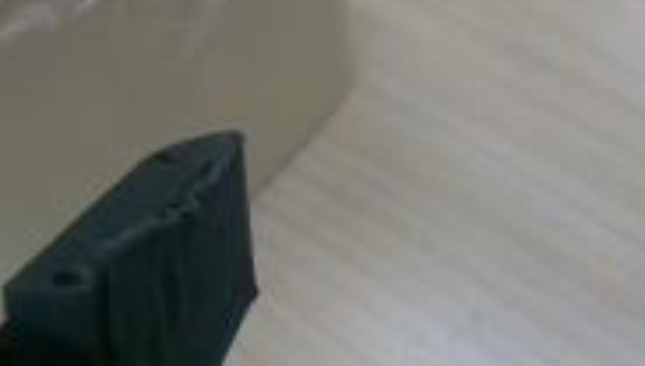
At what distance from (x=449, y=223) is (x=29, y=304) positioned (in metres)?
0.193

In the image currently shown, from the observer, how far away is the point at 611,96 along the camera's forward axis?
0.265 m

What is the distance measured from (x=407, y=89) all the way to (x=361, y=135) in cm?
2.5

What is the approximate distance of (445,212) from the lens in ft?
0.829

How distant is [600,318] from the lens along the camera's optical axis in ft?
0.742

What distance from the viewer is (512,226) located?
24.6 centimetres

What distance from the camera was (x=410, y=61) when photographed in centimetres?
28.8

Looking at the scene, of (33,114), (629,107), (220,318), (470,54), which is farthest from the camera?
(470,54)

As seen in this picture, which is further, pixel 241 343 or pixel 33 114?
pixel 241 343

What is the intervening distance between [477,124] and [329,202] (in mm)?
59

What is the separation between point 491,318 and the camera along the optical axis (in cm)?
23.3

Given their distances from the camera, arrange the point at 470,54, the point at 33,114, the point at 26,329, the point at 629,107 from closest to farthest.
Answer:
the point at 26,329 → the point at 33,114 → the point at 629,107 → the point at 470,54

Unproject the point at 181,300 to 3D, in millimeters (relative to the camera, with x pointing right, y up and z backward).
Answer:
(-13, -12, -81)

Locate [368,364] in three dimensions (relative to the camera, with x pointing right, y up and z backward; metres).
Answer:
(0.015, -0.053, -0.233)

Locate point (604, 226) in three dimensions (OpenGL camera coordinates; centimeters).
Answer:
(9.2, -1.5, -24.0)

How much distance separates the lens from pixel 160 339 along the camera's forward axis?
0.254 feet

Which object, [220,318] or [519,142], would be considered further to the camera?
[519,142]

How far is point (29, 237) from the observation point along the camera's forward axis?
202mm

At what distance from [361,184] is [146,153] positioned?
80 millimetres

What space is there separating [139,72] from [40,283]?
12.6cm

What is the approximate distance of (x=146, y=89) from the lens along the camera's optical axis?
19.4 centimetres

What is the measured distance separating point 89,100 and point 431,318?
117mm

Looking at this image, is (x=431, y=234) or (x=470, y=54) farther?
(x=470, y=54)
